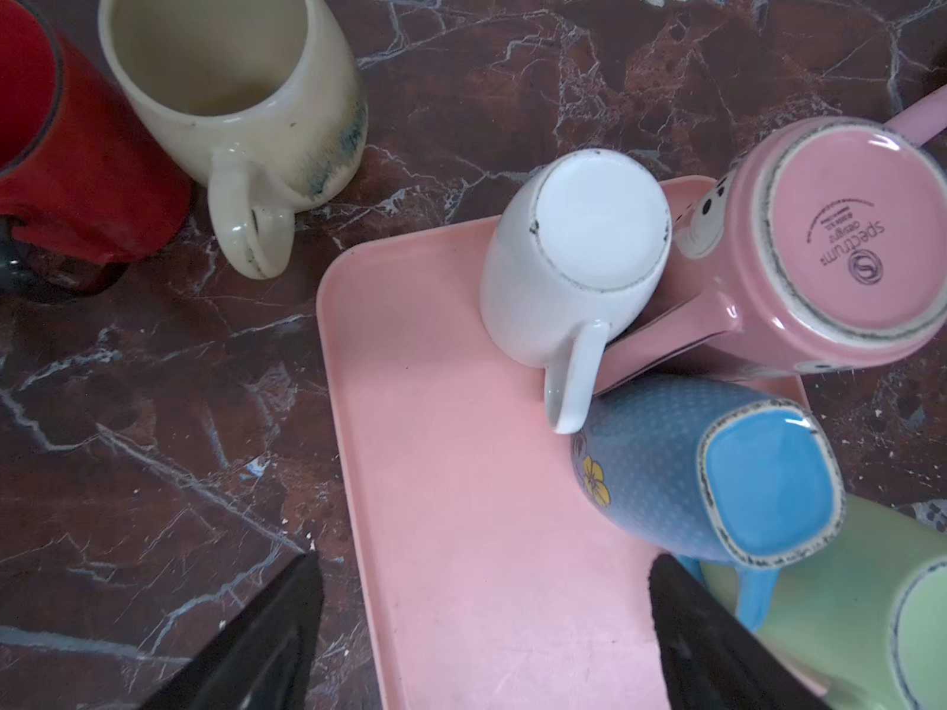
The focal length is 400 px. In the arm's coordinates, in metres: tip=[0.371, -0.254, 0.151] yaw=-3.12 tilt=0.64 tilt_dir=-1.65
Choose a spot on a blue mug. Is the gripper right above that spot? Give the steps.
Blue mug: at (703, 462)
Spot straight below the gripper: (469, 493)
Offset right in the picture ≈ 0.076 m
Offset up in the picture ≈ 0.022 m
Picture right, in the arm's axes = (cos(yaw), sin(yaw)) = (cos(-3.12), sin(-3.12)) = (-1.000, -0.022)
Picture up, in the arm's axes = (-sin(yaw), cos(yaw)) = (0.022, -1.000)
Move = offset right * picture right + offset up * picture up = 0.076 * (-1.000, -0.022) + 0.022 * (0.022, -1.000) = (-0.076, -0.024) m
Goal = tip + move = (0.371, -0.254) + (-0.076, -0.024) = (0.295, -0.278) m
Length of the move = sqrt((-0.076)^2 + (-0.024)^2) = 0.080 m
Lined up (within 0.02 m)? 0.080 >= 0.02, so no
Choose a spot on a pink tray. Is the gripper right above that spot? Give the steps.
Pink tray: at (506, 580)
Spot straight below the gripper: (469, 493)
Offset right in the picture ≈ 0.020 m
Offset up in the picture ≈ -0.044 m
Picture right, in the arm's axes = (cos(yaw), sin(yaw)) = (cos(-3.12), sin(-3.12)) = (-1.000, -0.022)
Picture up, in the arm's axes = (-sin(yaw), cos(yaw)) = (0.022, -1.000)
Move = offset right * picture right + offset up * picture up = 0.020 * (-1.000, -0.022) + (-0.044) * (0.022, -1.000) = (-0.021, 0.044) m
Goal = tip + move = (0.371, -0.254) + (-0.021, 0.044) = (0.350, -0.210) m
Length of the move = sqrt((-0.021)^2 + 0.044^2) = 0.049 m
Lined up (within 0.02 m)? 0.049 >= 0.02, so no
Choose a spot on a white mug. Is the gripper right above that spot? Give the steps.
White mug: at (273, 45)
Spot straight below the gripper: (469, 493)
Offset right in the picture ≈ -0.102 m
Offset up in the picture ≈ 0.217 m
Picture right, in the arm's axes = (cos(yaw), sin(yaw)) = (cos(-3.12), sin(-3.12)) = (-1.000, -0.022)
Picture up, in the arm's axes = (-sin(yaw), cos(yaw)) = (0.022, -1.000)
Move = offset right * picture right + offset up * picture up = -0.102 * (-1.000, -0.022) + 0.217 * (0.022, -1.000) = (0.107, -0.215) m
Goal = tip + move = (0.371, -0.254) + (0.107, -0.215) = (0.478, -0.469) m
Length of the move = sqrt(0.107^2 + (-0.215)^2) = 0.240 m
Lined up (within 0.02 m)? 0.240 >= 0.02, so no
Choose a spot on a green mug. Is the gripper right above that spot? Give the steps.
Green mug: at (896, 615)
Spot straight below the gripper: (469, 493)
Offset right in the picture ≈ 0.139 m
Offset up in the picture ≈ -0.025 m
Picture right, in the arm's axes = (cos(yaw), sin(yaw)) = (cos(-3.12), sin(-3.12)) = (-1.000, -0.022)
Picture up, in the arm's axes = (-sin(yaw), cos(yaw)) = (0.022, -1.000)
Move = offset right * picture right + offset up * picture up = 0.139 * (-1.000, -0.022) + (-0.025) * (0.022, -1.000) = (-0.140, 0.022) m
Goal = tip + move = (0.371, -0.254) + (-0.140, 0.022) = (0.231, -0.232) m
Length of the move = sqrt((-0.140)^2 + 0.022^2) = 0.142 m
Lined up (within 0.02 m)? 0.142 >= 0.02, so no
